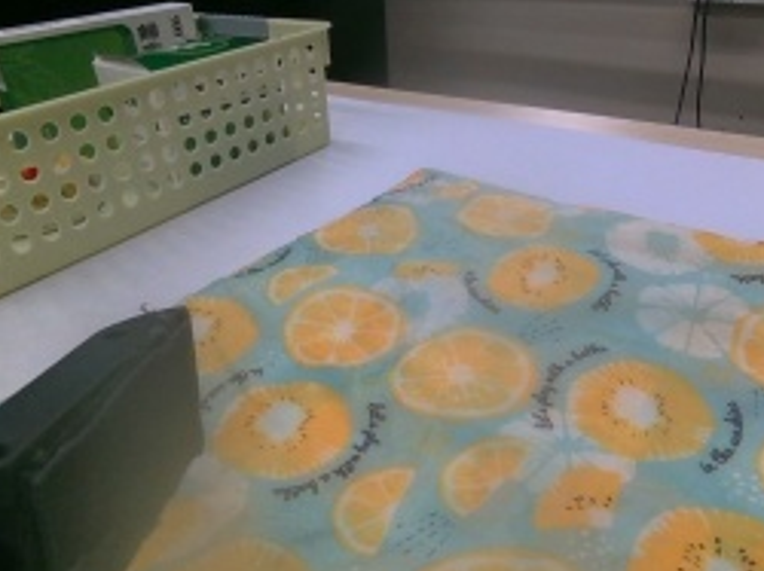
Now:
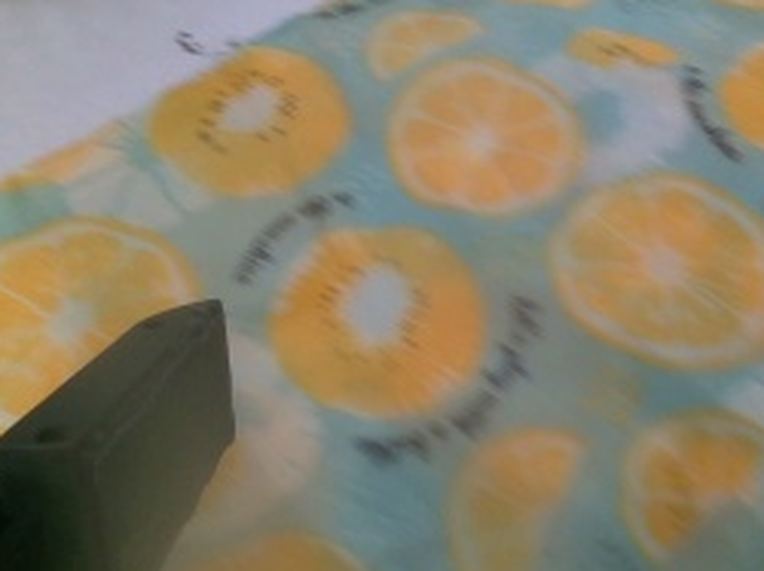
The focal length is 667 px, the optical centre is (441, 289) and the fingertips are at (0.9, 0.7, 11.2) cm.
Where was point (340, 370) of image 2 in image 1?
[260, 457]
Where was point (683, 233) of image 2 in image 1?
[470, 355]
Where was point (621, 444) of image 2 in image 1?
[439, 464]
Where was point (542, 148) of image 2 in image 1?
[382, 327]
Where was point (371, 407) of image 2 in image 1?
[280, 472]
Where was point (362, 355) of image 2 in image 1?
[274, 447]
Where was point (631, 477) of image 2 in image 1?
[445, 480]
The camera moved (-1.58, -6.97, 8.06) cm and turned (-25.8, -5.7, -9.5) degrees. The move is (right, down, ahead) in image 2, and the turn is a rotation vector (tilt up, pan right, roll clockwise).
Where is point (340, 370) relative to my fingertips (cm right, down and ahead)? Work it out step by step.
In image 1: (260, 457)
Lens distortion: small
With the camera's turn undone = (260, 457) rotated by (25.8, 5.7, 9.5) degrees = (331, 126)
Parallax in y = 126 − 370 = -244 px
Pixels from centre = 126 − 289 = -163 px
Depth = (focal length × move down − pixels from centre × move ahead) / parallax = (667 × (-6.97) − (-163) × 8.06) / (-244) = (-4648.99 − (-1313.78)) / (-244) = -3335.21 / (-244) = 13.7 cm
Right of the camera = (x − centre x) × depth / focal length = (340 − 441) × 13.7 / 667 = -2.1 cm
Down from the camera = (y − centre y) × depth / focal length = (370 − 289) × 13.7 / 667 = 1.7 cm
From the fingertips = (right, down, depth) − fingertips = (-2.1, 1.7, 13.7) − (0.9, 0.7, 11.2) = (-3.0, 1.0, 2.5) cm
Would closing now pinch that exact spot? no
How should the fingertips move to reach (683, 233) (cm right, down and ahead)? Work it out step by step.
In image 1: (470, 355)
Lens distortion: small
With the camera's turn undone = (470, 355) rotated by (25.8, 5.7, 9.5) degrees = (556, 55)
Parallax in y = 55 − 233 = -178 px
Pixels from centre = 55 − 289 = -234 px
Depth = (focal length × move down − pixels from centre × move ahead) / parallax = (667 × (-6.97) − (-234) × 8.06) / (-178) = (-4648.99 − (-1886.04)) / (-178) = -2762.95 / (-178) = 15.5 cm
Right of the camera = (x − centre x) × depth / focal length = (683 − 441) × 15.5 / 667 = 5.6 cm
Down from the camera = (y − centre y) × depth / focal length = (233 − 289) × 15.5 / 667 = -1.3 cm
From the fingertips = (right, down, depth) − fingertips = (5.6, -1.3, 15.5) − (0.9, 0.7, 11.2) = (4.7, -2.0, 4.3) cm
Would closing now pinch that exact spot? no
